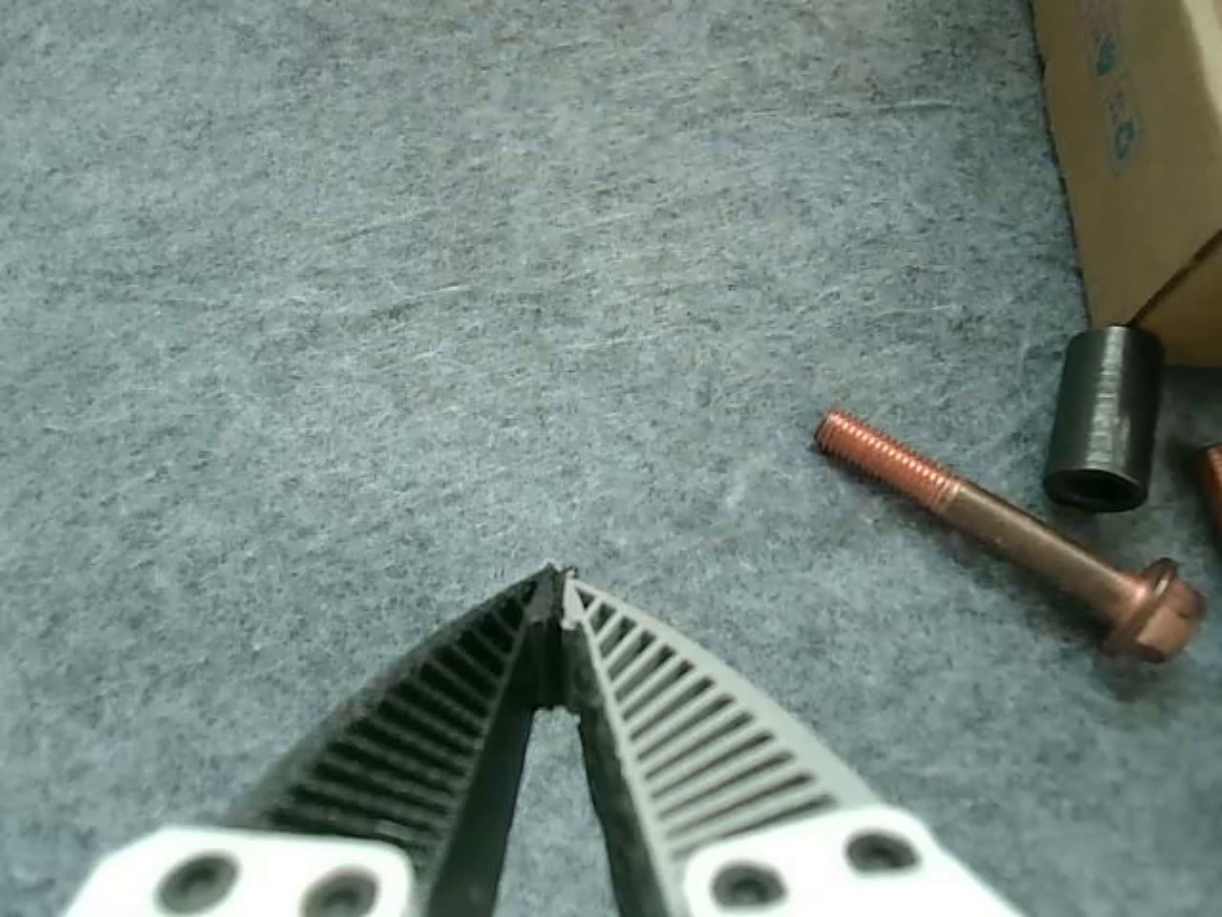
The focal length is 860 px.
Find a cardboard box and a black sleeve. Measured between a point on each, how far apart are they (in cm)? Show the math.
Cardboard box: at (1127, 153), depth: about 17.7 cm
Black sleeve: at (1104, 417), depth: about 16.7 cm
Offset across the image: about 5.6 cm
Depth offset = 17.7 - 16.7 = 1.0 cm
Total distance = sqrt(offset across the image^2 + depth offset^2) = sqrt(5.6^2 + 1.0^2) = 5.7 cm
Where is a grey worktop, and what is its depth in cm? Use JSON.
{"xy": [382, 285], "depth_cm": 20.5}
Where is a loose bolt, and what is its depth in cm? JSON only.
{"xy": [995, 526], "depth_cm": 16.4}
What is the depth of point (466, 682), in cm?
10.2
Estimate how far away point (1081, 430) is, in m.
0.17
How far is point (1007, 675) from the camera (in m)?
0.16
